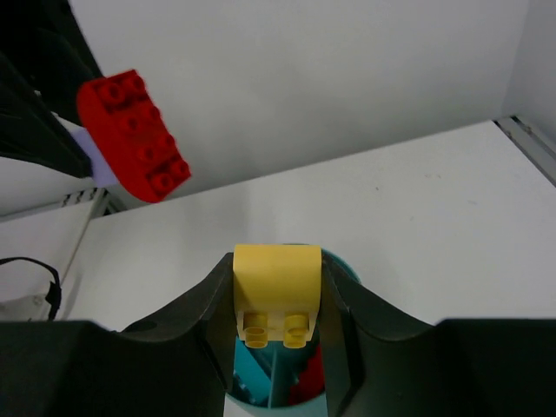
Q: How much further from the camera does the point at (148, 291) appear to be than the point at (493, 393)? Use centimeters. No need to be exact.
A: 43 centimeters
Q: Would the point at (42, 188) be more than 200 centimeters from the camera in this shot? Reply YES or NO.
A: NO
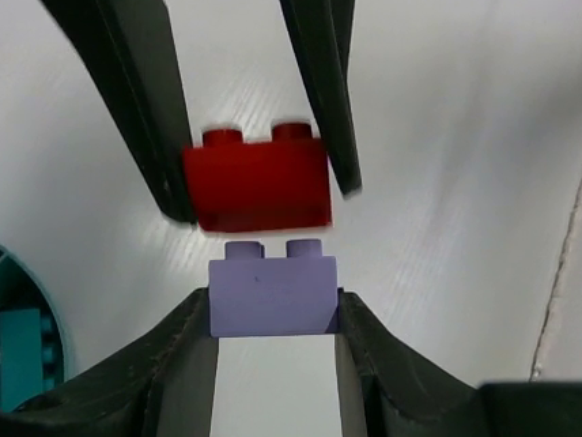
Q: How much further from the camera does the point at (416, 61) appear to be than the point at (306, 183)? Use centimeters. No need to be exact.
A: 34 centimeters
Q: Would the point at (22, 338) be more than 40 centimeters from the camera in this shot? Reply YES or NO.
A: NO
